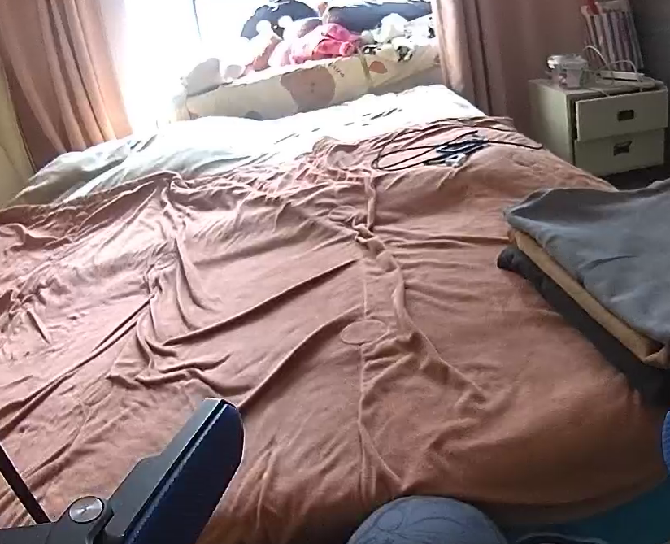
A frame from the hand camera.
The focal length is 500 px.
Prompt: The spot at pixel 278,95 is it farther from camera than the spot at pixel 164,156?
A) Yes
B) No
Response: A

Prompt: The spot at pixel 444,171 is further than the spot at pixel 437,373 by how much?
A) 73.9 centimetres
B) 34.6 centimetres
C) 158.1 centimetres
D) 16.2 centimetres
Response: B

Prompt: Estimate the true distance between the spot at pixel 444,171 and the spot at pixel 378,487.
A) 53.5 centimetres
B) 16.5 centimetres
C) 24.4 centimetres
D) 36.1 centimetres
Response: A

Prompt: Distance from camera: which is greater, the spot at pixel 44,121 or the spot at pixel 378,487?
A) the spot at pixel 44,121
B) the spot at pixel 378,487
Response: A

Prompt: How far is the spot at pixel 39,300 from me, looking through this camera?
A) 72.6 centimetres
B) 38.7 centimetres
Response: A

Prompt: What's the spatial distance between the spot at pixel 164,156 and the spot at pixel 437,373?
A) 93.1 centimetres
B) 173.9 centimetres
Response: A

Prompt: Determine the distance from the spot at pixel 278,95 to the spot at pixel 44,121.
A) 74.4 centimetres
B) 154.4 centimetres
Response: A

